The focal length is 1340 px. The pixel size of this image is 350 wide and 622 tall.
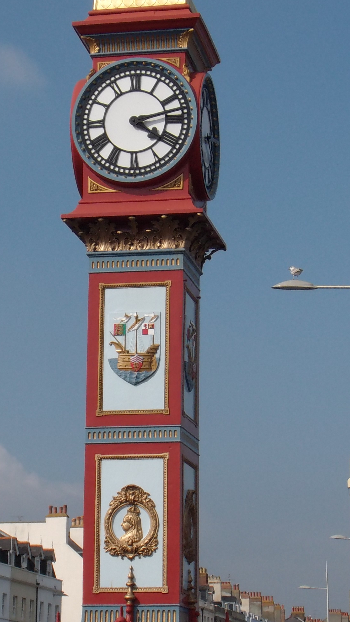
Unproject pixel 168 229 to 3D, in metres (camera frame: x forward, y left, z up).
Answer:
(18.23, 0.09, 1.11)

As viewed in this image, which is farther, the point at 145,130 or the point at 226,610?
the point at 226,610

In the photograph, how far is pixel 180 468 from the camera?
681 inches

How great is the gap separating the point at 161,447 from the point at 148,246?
2779mm

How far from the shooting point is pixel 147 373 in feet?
58.4

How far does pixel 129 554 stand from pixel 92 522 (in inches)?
25.6

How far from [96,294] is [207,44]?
4.20 m

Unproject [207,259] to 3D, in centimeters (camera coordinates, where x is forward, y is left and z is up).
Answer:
(1925, -47, 74)

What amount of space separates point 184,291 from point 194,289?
27.3 inches

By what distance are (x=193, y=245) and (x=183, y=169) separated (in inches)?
40.8

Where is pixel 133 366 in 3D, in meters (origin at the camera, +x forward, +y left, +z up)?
(17.84, 0.55, -0.73)

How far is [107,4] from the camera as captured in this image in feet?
63.1

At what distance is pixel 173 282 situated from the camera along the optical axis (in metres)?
18.0

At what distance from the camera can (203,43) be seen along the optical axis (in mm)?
19516

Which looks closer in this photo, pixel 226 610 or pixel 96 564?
pixel 96 564

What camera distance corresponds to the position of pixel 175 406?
1757 cm

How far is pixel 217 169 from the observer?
20.0 m

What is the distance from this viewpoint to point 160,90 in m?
18.6

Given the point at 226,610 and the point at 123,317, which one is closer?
the point at 123,317

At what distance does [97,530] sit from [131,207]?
438 cm

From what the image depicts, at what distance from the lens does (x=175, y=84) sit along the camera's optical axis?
18.5 metres
